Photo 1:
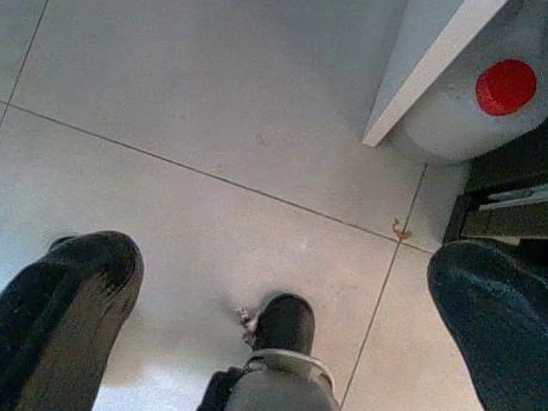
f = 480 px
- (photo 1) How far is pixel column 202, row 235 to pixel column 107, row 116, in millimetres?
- About 213 mm
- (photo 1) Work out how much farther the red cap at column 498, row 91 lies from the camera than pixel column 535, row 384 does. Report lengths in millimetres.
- About 343 mm
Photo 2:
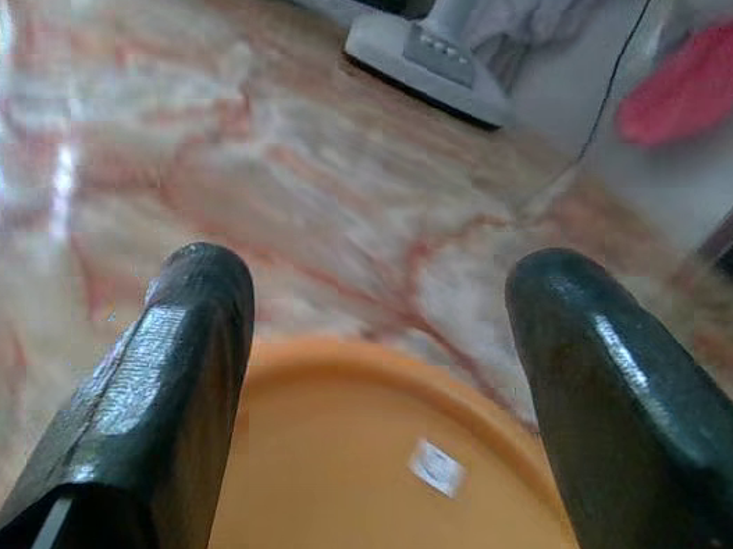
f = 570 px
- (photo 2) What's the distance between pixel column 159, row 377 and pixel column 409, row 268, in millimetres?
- About 271 mm
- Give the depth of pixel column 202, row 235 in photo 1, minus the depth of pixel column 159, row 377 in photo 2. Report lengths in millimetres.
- 580 mm
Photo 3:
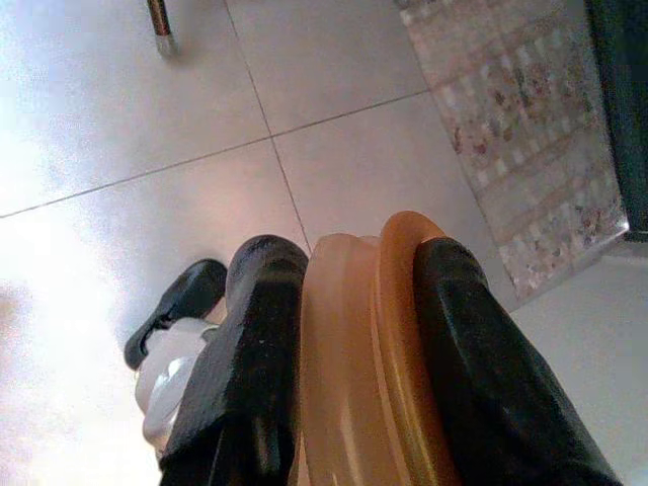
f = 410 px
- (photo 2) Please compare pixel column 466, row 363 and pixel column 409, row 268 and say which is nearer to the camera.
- Pixel column 466, row 363
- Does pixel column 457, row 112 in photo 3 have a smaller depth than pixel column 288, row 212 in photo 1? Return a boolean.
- False
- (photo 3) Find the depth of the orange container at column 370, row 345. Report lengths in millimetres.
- About 75 mm
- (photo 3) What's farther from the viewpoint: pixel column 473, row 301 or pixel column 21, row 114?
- Pixel column 21, row 114
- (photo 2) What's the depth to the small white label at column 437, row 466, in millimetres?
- About 152 mm
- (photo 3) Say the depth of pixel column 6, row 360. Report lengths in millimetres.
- About 548 mm
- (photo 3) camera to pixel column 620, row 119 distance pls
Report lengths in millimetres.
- About 895 mm
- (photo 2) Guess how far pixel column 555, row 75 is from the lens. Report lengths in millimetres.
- About 934 mm
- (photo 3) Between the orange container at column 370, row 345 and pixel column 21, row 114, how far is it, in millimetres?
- About 655 mm
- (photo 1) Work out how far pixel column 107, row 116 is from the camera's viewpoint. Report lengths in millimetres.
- About 653 mm
